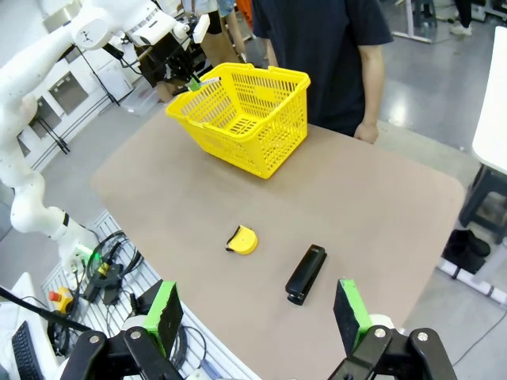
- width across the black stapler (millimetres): 40
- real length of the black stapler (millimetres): 120
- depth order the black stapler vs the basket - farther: basket
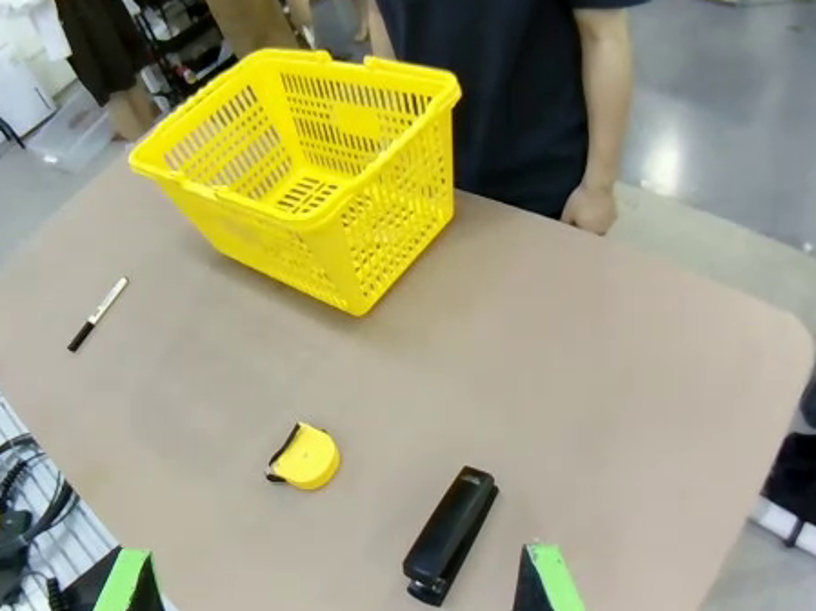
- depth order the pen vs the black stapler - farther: pen
